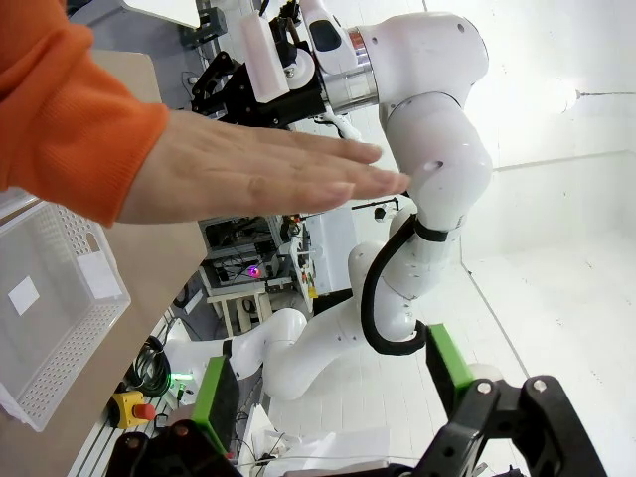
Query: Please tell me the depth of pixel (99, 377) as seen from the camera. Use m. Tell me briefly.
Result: Looks like 0.53 m.
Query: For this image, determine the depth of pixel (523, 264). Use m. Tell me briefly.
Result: Maybe 3.11 m.
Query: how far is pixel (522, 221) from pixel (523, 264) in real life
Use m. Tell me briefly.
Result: Estimated: 0.46 m.
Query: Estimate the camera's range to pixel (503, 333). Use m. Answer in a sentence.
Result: It's roughly 2.39 m from the lens.
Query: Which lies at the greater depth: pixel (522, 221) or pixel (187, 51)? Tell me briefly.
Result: Probably pixel (522, 221).
